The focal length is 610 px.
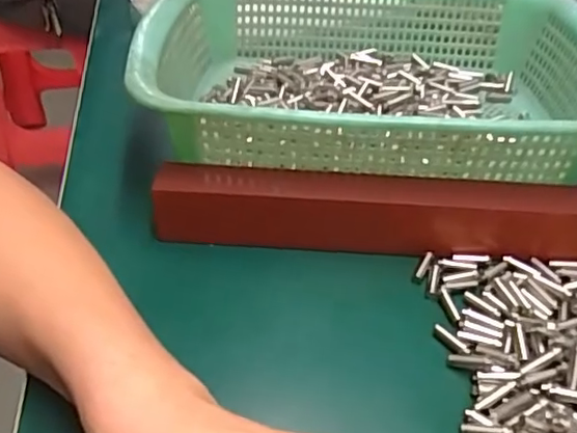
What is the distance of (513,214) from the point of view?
331mm

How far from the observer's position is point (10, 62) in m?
1.484

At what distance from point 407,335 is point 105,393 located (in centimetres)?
15.6

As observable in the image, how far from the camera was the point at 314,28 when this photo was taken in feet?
1.620

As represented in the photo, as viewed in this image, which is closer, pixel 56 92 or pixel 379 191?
pixel 379 191

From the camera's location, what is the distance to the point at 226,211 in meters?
0.334

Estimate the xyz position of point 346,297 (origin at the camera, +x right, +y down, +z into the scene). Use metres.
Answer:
(0.031, 0.043, 0.327)

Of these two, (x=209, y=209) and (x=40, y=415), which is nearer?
(x=40, y=415)

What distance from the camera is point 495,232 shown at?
0.339 meters

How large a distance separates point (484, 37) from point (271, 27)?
169mm

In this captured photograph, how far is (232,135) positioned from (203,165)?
0.95 inches

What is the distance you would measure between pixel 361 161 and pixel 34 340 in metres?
0.192

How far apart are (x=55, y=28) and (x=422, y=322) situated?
110.8 cm

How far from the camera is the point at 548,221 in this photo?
1.091ft

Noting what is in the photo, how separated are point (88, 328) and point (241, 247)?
13.1 cm

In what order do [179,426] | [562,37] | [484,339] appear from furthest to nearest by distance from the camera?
1. [562,37]
2. [484,339]
3. [179,426]

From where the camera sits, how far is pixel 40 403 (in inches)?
10.31

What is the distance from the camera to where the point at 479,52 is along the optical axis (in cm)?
49.4

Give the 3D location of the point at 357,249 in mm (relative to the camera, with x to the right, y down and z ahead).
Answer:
(40, 19, 352)

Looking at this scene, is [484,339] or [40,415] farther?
[484,339]

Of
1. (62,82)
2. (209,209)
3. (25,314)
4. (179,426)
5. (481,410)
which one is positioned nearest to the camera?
(179,426)

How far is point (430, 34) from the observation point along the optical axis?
492 mm

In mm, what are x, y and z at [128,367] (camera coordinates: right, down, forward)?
(-57, 53, 218)
